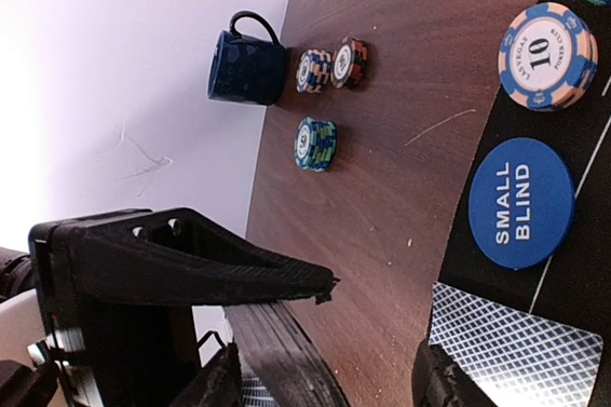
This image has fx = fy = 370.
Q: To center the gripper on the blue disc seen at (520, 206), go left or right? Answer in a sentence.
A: Horizontally, the blue disc seen at (520, 206) is offset from the gripper to the right.
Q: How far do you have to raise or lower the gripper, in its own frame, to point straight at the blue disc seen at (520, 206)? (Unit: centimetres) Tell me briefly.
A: The gripper should go 2.6 cm up.
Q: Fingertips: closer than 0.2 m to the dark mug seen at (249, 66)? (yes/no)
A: no
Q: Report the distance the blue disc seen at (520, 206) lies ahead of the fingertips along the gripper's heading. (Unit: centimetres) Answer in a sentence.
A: The gripper's remaining advance to be level with the blue disc seen at (520, 206) is 4.2 cm.
